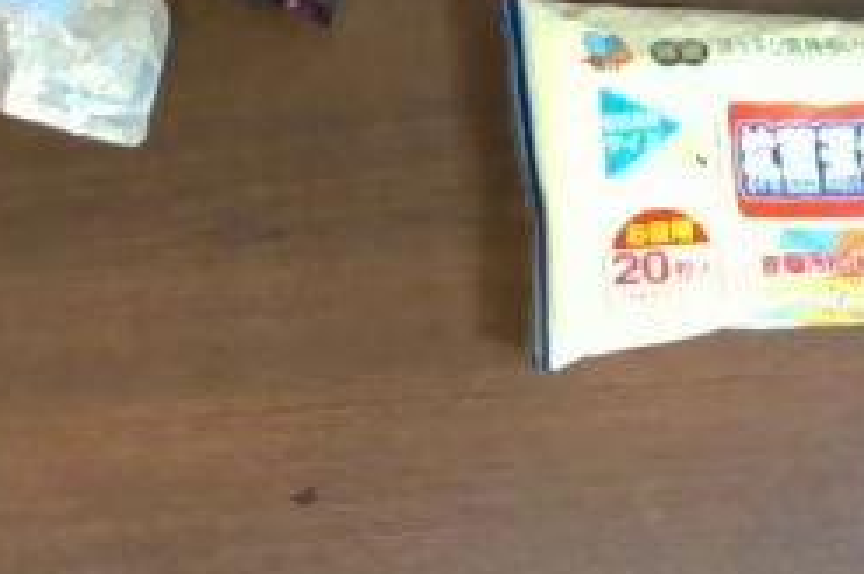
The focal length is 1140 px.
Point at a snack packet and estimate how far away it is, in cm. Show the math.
Location: (799, 173)
Edge pixels: (803, 18), (815, 322)
Span in pixels = √((815 - 803)² + (322 - 18)²) = 304 px
Physical span ≈ 10.9 cm
Depth = focal length × physical span / span in pixels = 1140 × 10.9 / 304 = 40.9 cm
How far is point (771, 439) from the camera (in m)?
0.416
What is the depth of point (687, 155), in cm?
39.6
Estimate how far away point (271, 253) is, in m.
0.412
